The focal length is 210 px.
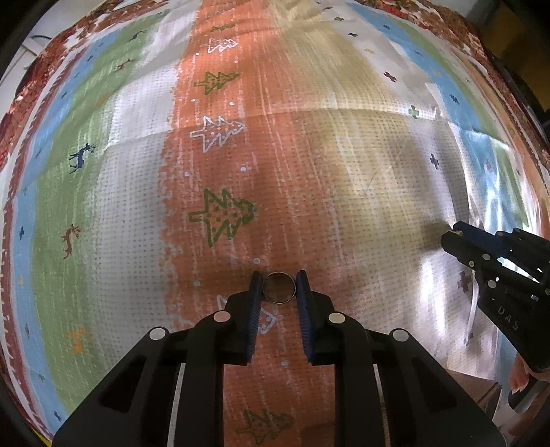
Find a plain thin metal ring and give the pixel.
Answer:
(279,287)

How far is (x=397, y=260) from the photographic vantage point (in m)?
0.131

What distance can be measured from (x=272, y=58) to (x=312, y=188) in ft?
0.502

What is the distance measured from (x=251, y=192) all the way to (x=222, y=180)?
2.1 centimetres

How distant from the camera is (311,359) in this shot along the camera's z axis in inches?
2.58

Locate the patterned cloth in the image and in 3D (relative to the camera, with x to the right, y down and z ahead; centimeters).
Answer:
(309, 155), at (2.2, -5.1, 14.3)

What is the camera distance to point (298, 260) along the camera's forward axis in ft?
0.414

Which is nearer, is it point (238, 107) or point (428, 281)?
point (428, 281)

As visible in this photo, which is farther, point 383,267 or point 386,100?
point 386,100

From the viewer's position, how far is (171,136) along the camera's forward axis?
13.9cm

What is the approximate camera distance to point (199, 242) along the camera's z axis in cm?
12.3

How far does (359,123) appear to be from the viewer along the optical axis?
0.501ft

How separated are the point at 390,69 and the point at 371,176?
176mm

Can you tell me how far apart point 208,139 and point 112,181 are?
8.5 centimetres

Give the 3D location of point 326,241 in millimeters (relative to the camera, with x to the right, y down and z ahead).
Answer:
(30, 9, 130)

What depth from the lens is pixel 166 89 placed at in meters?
0.149

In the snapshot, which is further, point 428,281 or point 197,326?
point 428,281

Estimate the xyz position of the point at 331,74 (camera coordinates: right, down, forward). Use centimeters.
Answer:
(5.2, -15.2, 16.5)

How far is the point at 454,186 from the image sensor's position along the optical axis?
0.491 ft
